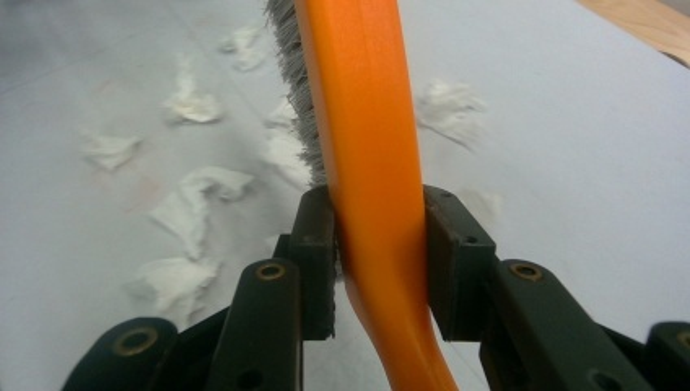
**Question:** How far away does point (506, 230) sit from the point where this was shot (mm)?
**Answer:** It's about 219 mm away.

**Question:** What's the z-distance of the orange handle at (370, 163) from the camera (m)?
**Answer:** 0.083 m from the camera.

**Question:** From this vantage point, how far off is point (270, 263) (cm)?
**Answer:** 7.4 cm or so.

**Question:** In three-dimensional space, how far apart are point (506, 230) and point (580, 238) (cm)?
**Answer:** roughly 4.5 cm

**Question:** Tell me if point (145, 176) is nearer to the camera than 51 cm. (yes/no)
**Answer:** yes

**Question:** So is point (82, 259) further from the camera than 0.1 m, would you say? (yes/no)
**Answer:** yes

